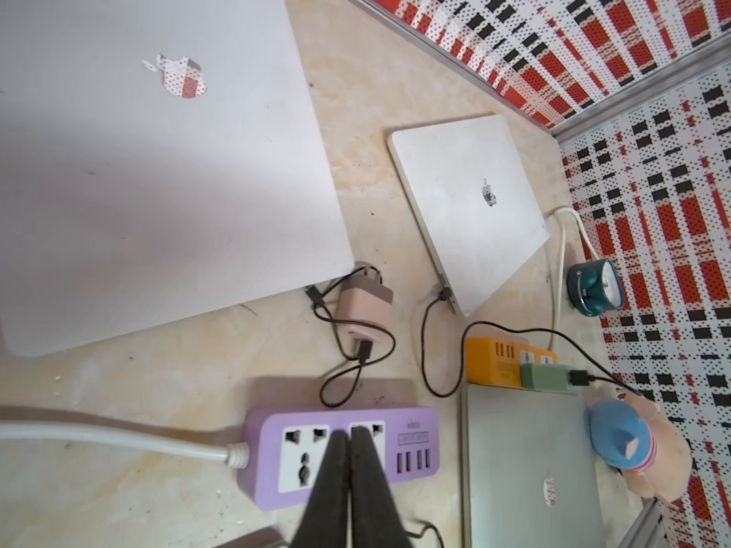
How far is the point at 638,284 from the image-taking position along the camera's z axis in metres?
0.673

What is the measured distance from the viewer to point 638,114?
669mm

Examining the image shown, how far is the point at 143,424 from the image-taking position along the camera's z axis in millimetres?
168

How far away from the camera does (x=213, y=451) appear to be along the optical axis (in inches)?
7.00

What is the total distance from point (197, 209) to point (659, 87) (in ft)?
2.844

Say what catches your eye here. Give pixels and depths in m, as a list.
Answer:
- purple strip [408,451]: 0.245 m
- orange strip [494,361]: 0.343 m
- pink charger [362,308]: 0.249 m

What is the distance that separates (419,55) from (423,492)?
0.489 metres

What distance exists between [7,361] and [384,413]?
22.0cm

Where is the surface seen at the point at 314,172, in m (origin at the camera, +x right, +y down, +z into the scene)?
(-0.044, -0.081, 0.258)

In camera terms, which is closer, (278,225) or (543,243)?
(278,225)

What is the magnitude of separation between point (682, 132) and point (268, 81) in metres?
0.784

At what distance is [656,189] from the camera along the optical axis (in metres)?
0.650

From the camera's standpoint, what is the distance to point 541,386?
1.149 feet

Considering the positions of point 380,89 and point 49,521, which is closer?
point 49,521

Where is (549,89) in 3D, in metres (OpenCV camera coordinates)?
(0.366, -0.347, 0.638)

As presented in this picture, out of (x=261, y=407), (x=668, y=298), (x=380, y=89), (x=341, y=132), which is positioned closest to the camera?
(x=261, y=407)

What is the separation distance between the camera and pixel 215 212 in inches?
7.92

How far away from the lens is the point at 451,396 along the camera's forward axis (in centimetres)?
33.3
